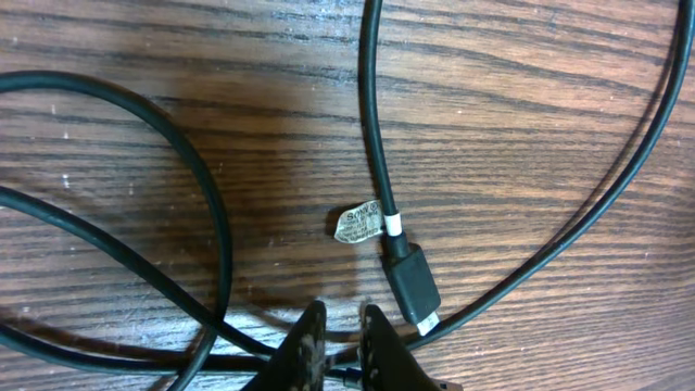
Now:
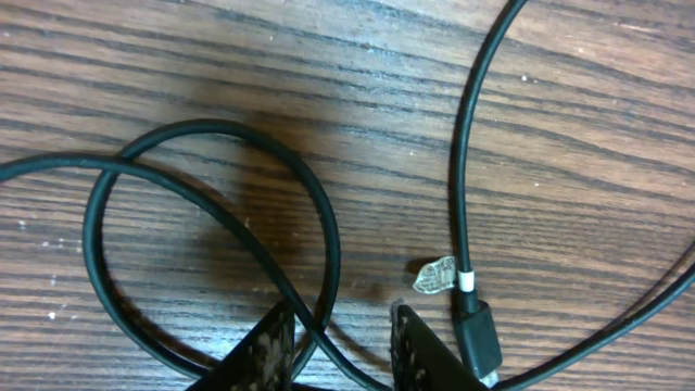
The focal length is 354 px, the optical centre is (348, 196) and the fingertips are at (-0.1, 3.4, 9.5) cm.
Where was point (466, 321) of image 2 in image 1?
[397, 266]
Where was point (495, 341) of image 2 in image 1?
[431, 283]
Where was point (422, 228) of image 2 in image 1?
[339, 173]
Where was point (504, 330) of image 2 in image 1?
[442, 271]
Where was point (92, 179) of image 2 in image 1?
out of view
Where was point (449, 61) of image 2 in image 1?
out of view
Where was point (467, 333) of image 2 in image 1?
[400, 279]
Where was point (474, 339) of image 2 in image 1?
[407, 284]
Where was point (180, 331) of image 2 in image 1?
[78, 320]
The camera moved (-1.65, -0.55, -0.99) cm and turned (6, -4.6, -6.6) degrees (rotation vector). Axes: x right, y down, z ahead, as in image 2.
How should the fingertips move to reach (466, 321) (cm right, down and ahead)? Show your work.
Match in image 1: (397, 266)
Lens distortion: small
Corrected for the turn = (397, 266) rotated by (-6, 4.6, 6.6) degrees = (417, 314)
Shift in x = 417 - 466 = -49 px
Pixels from centre = 417 - 348 = 69 px
Depth = (focal length * move right - pixels from centre * move ahead) / shift = (354 * (-1.65) - 69 * (-0.99)) / (-49) = (-584.1 - (-68.31)) / (-49) = -515.79 / (-49) = 10.5 cm
Right of the camera = (x - centre x) * depth / focal length = (466 - 348) * 10.5 / 354 = 3.5 cm
Down from the camera = (y - centre y) * depth / focal length = (321 - 196) * 10.5 / 354 = 3.7 cm
From the fingertips = (right, down, depth) - fingertips = (3.5, 3.7, 10.5) - (-0.1, 3.4, 9.5) = (3.6, 0.3, 1.0) cm
Is that point where the fingertips would close? maybe
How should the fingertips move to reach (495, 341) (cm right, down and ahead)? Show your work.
Match in image 1: (431, 283)
Lens distortion: small
Corrected for the turn = (431, 283) rotated by (-6, 4.6, 6.6) degrees = (452, 337)
Shift in x = 452 - 495 = -43 px
Pixels from centre = 452 - 348 = 104 px
Depth = (focal length * move right - pixels from centre * move ahead) / shift = (354 * (-1.65) - 104 * (-0.99)) / (-43) = (-584.1 - (-102.96)) / (-43) = -481.14 / (-43) = 11.2 cm
Right of the camera = (x - centre x) * depth / focal length = (495 - 348) * 11.2 / 354 = 4.7 cm
Down from the camera = (y - centre y) * depth / focal length = (341 - 196) * 11.2 / 354 = 4.6 cm
From the fingertips = (right, down, depth) - fingertips = (4.7, 4.6, 11.2) - (-0.1, 3.4, 9.5) = (4.8, 1.2, 1.7) cm
Is that point where the fingertips would close? no
